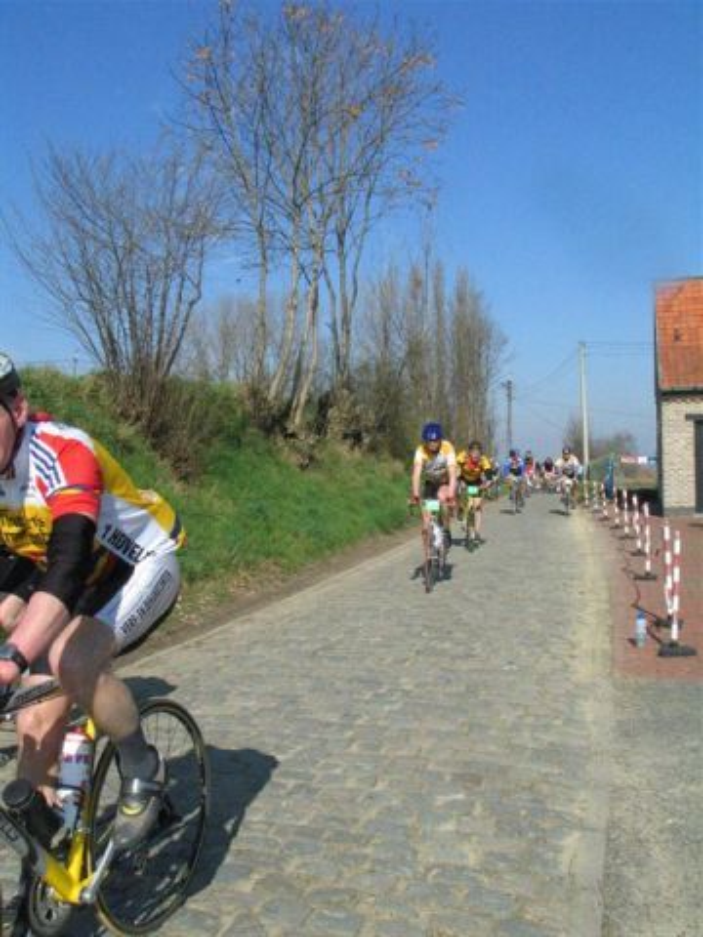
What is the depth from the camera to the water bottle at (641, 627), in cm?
844.5
